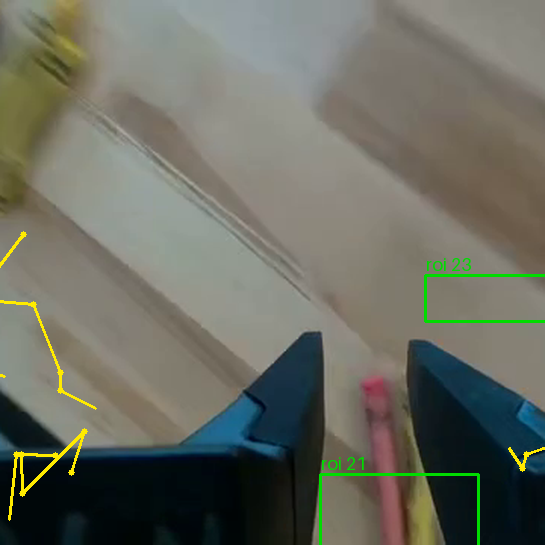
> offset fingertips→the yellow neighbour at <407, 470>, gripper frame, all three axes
The TCP reaches the yellow neighbour at <407, 470> after a tool-frame translation of 1.7 cm right, 7.3 cm down and 4.5 cm forward.
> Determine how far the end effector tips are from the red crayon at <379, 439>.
Measured from the fingertips, the red crayon at <379, 439> is 7.6 cm away.
